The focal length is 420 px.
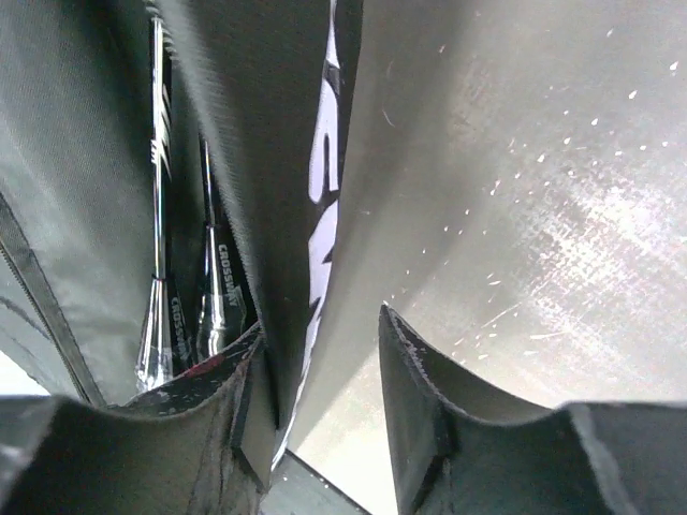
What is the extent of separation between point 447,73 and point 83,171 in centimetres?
15.4

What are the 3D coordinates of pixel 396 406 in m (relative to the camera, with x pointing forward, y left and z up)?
(0.104, -0.013, -0.036)

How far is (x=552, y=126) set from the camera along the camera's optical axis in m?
0.18

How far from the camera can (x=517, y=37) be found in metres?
0.17

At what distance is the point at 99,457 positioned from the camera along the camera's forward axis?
3.6 centimetres

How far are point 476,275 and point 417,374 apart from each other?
128mm

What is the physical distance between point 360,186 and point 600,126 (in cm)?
10.7

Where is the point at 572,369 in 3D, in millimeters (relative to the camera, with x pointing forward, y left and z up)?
(203, -112, -53)

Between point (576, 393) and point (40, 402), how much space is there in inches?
8.99

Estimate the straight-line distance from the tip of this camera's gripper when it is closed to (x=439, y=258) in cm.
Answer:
8.2

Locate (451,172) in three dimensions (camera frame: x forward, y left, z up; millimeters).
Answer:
(195, -50, 41)

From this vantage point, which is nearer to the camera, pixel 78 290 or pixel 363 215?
pixel 78 290

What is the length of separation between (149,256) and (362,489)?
0.657 ft

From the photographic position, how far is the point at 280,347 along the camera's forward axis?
12.2cm

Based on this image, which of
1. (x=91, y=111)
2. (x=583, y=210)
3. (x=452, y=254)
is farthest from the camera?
(x=452, y=254)

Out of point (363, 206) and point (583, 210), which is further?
point (363, 206)

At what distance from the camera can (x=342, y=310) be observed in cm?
23.7

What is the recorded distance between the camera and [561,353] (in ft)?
0.67

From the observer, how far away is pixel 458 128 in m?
0.19

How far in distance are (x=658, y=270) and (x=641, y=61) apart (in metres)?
0.09

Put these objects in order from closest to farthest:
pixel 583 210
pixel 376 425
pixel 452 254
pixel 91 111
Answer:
pixel 91 111 → pixel 583 210 → pixel 452 254 → pixel 376 425

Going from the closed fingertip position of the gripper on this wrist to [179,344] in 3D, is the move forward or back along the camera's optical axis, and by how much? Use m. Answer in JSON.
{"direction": "forward", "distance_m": 0.038}

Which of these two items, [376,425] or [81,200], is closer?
[81,200]

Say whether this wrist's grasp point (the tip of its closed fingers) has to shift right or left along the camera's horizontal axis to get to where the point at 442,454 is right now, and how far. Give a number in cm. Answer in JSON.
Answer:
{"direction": "right", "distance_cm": 1.8}

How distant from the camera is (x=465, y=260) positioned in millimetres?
205

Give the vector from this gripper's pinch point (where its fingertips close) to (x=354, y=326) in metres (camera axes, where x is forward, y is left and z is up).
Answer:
(0.088, -0.010, -0.017)

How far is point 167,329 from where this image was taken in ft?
0.60
